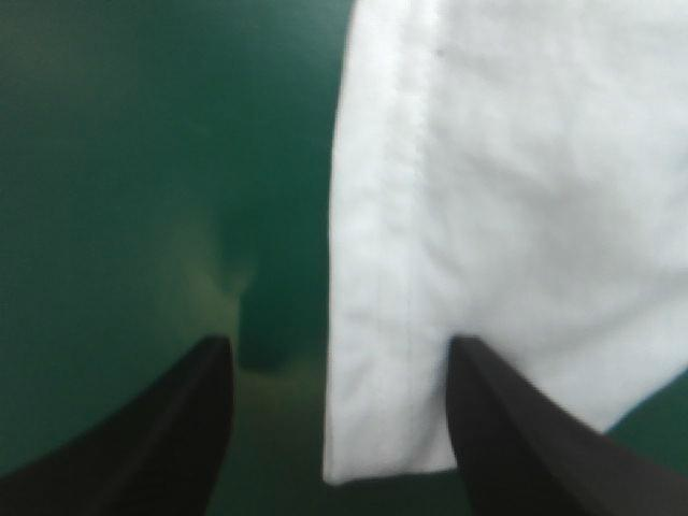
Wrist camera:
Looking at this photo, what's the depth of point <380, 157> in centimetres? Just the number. 11.3
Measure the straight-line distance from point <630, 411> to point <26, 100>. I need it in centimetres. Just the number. 15.4
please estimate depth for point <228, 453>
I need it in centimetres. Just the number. 13.8
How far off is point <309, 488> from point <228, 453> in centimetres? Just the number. 2.3
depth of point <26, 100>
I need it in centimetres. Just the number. 12.4
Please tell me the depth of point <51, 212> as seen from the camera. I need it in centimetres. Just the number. 12.9
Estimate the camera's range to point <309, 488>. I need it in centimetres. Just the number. 13.7
